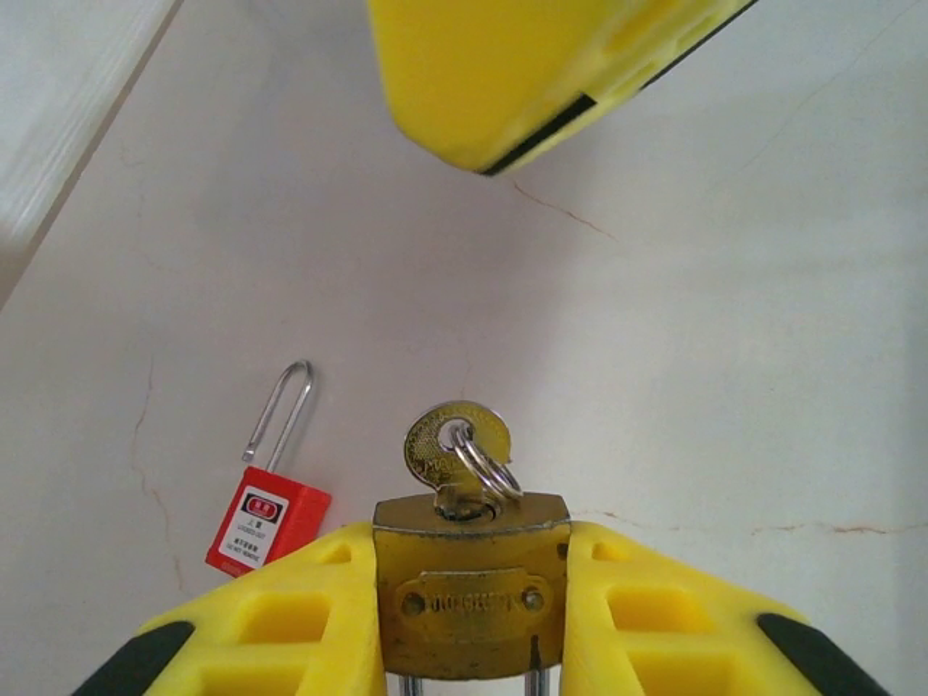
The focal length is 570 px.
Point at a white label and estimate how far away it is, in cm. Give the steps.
Position in the image: (250, 535)
Edge pixels: (239, 561), (267, 493)
Span in the image = √((267 − 239)² + (561 − 493)²) = 74 px
Actual span ≈ 3.0 cm
Distance from the camera = focal length × actual span ÷ span in the image = 570 × 3.0 ÷ 74 = 23.1 cm
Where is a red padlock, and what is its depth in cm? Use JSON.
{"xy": [276, 514], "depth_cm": 24.3}
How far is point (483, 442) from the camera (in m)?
0.09
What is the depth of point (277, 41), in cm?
46.4
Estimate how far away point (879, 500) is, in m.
0.18
